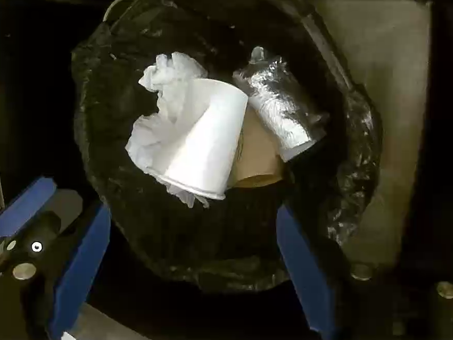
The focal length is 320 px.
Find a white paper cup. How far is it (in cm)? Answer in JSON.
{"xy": [195, 163], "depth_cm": 24.2}
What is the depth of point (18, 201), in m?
0.198
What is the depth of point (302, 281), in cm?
8.7
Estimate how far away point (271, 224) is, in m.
0.282
